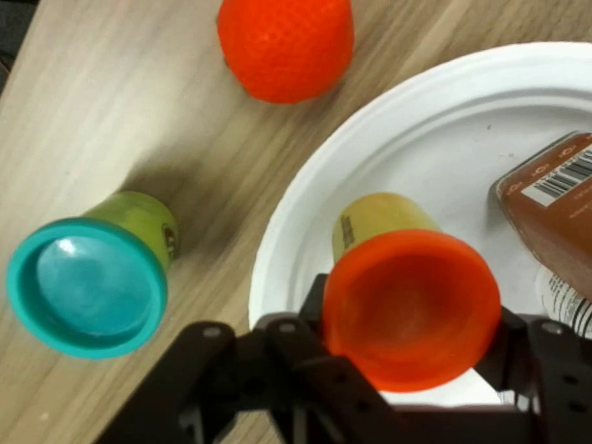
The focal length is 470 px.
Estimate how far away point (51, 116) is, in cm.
18.9
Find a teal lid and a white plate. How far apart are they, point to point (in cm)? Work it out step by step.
Teal lid: at (86, 276), depth ≈ 16.1 cm
White plate: at (439, 136), depth ≈ 18.0 cm
Gap across the image ≈ 13.6 cm
Depth gap = 18.0 - 16.1 = 1.9 cm
Straight-line distance = sqrt(gap across the image^2 + depth gap^2) = sqrt(13.6^2 + 1.9^2) = 13.7 cm
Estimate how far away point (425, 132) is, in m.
0.176
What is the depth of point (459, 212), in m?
0.204
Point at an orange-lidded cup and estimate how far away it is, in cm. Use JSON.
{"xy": [411, 293], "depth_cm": 14.7}
